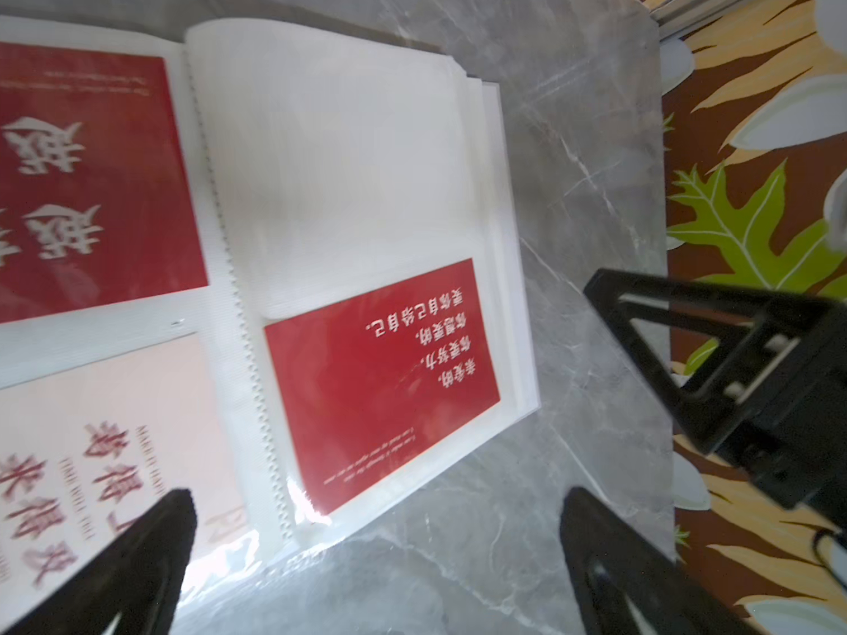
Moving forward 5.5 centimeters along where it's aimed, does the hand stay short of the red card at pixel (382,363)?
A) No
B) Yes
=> B
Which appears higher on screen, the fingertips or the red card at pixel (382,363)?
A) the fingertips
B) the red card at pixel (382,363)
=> B
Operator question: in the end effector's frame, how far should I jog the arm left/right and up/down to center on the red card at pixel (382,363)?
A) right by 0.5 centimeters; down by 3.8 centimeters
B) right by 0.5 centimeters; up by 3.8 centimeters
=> A
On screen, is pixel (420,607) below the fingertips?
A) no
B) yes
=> B
